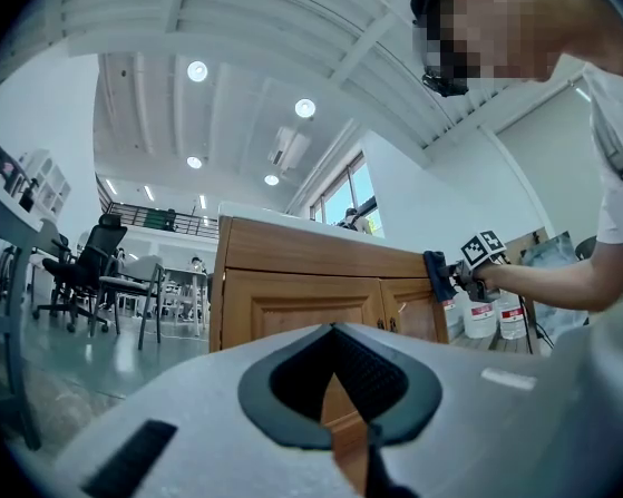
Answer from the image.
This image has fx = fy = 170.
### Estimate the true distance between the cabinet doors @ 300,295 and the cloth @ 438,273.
43.3 centimeters

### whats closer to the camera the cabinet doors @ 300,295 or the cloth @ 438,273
The cabinet doors, it seems.

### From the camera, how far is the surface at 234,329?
18.6 centimeters from the camera.

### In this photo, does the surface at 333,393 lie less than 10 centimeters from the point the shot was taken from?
No.

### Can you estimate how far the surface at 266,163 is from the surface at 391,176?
Roughly 516.9 centimeters in a straight line.

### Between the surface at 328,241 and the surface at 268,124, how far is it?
The distance is about 632.9 centimeters.

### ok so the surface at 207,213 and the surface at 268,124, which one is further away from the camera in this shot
It would be the surface at 207,213.

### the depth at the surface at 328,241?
I'd estimate 29.0 centimeters.

